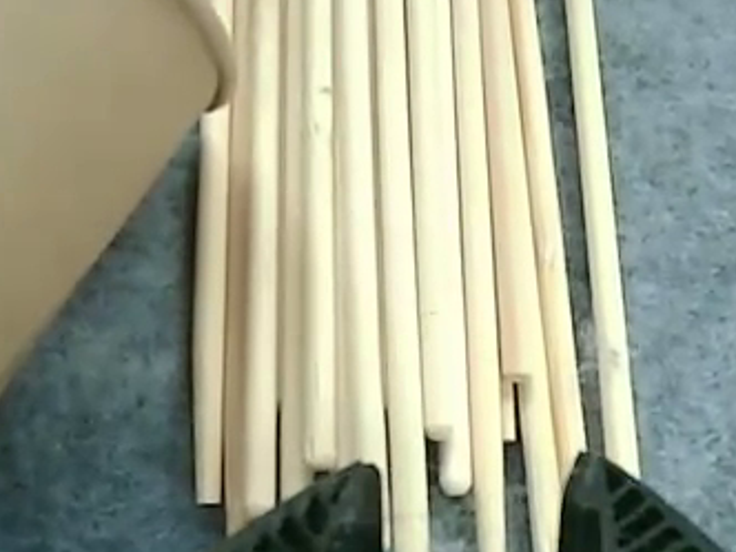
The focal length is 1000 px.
Operator: If I'm looking through this camera, how far away is the spot at pixel x=617, y=160 (cm)?
Robot: 20.3 cm
Operator: What's the depth to the spot at pixel x=415, y=284 (cm)?
Robot: 18.5 cm
Operator: The spot at pixel x=369, y=491 is less than 6 cm from camera, true? (Y/N)
Robot: N
Operator: Of the two, the spot at pixel x=546, y=80 and the spot at pixel x=338, y=444, which is closest to the camera?
Robot: the spot at pixel x=338, y=444
Operator: Say the depth of the spot at pixel x=109, y=351. Use cm.
Robot: 18.2 cm
Operator: Give the depth of the spot at pixel x=581, y=273 relative to the camera. Use cm.
Robot: 19.3 cm
